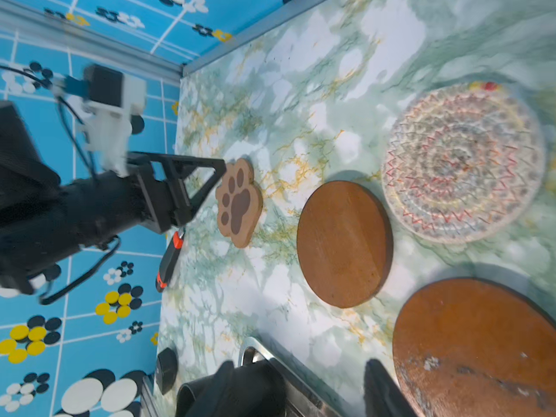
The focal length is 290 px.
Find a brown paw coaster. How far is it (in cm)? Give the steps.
Pixel: (237, 193)
Endpoints: (236, 160), (242, 247)
Size in pixels = √((242 - 236)² + (247 - 160)²) = 87 px
Actual size ≈ 11.9 cm
Depth = focal length × actual size / size in pixels = 290 × 11.9 / 87 = 39.7 cm
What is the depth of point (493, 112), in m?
0.185
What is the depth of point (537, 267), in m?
0.170
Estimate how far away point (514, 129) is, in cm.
17.5
